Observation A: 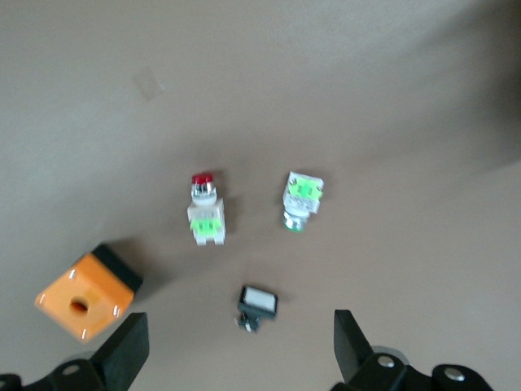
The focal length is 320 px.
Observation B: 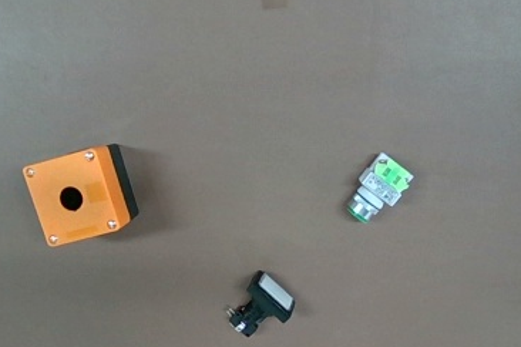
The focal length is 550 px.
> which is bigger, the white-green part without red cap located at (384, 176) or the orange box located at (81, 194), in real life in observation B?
The orange box
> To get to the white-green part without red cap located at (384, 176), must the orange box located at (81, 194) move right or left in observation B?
Right
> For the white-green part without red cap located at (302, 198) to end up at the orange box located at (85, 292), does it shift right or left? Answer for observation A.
Left
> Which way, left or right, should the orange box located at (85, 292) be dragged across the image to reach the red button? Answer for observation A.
Right
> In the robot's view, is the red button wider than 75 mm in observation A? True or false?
False
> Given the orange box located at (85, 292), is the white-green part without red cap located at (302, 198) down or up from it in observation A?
Up
